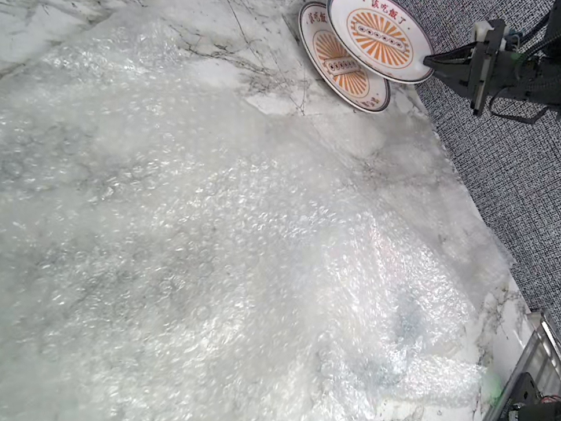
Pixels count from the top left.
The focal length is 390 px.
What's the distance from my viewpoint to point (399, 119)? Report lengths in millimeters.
The depth is 635 millimeters.
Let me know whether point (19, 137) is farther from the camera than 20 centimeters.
Yes
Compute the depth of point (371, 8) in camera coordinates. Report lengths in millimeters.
Maybe 655 millimeters.
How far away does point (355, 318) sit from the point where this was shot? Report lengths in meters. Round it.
Maybe 0.39 meters.
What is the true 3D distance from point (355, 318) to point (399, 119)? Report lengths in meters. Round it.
The distance is about 0.37 meters.
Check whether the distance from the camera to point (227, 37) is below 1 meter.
Yes
